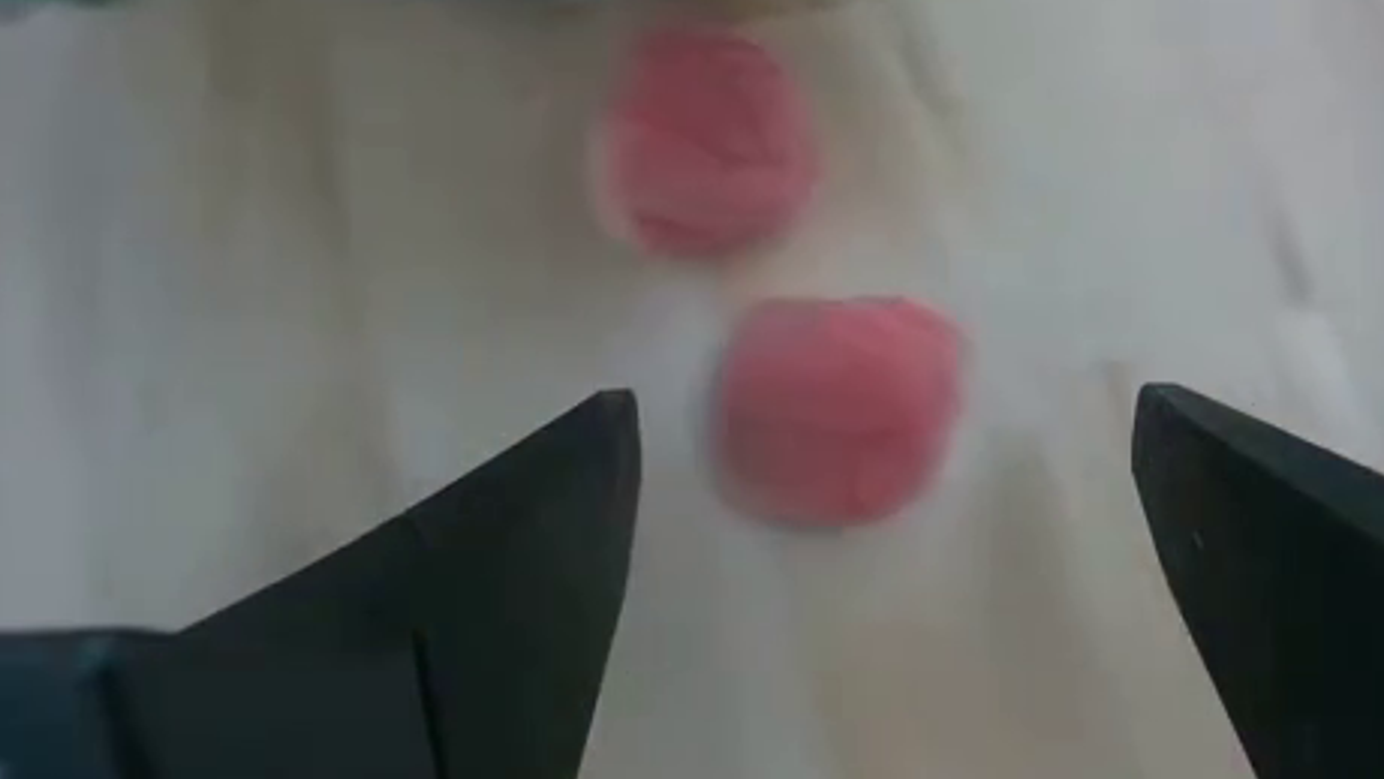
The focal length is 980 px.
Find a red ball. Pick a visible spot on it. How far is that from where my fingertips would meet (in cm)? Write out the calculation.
Where the fingertips would meet: at (890, 419), depth ≈ 10.9 cm
Red ball: at (837, 404), depth ≈ 12.5 cm
Forward = object depth - fingertip depth = 12.5 - 10.9 = 1.6 cm
Right of the fingertips ≈ -0.5 cm
Down from the fingertips ≈ 0.1 cm
Straight-line distance = √(forward² + right² + down²) = √(1.6² + (-0.5)² + 0.1²) = 1.7 cm
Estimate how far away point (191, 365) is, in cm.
12.1
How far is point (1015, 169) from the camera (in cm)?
14.4
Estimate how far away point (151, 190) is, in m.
0.127
